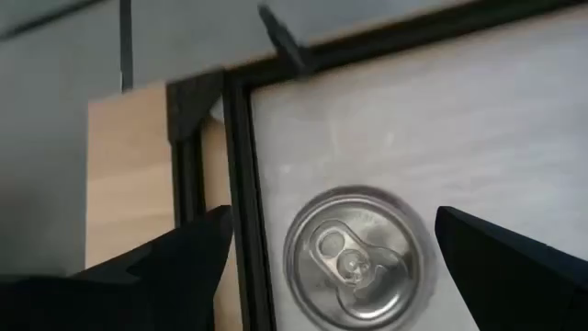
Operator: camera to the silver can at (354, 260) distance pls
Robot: 23.5 cm.
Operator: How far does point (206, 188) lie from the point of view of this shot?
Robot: 27.3 cm.
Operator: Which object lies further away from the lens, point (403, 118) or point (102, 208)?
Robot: Point (102, 208).
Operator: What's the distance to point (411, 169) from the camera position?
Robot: 23.5 cm.
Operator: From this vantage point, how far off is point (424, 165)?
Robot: 23.3 cm.
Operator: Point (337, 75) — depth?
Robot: 26.5 cm.
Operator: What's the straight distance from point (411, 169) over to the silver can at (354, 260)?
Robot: 8.5 cm.
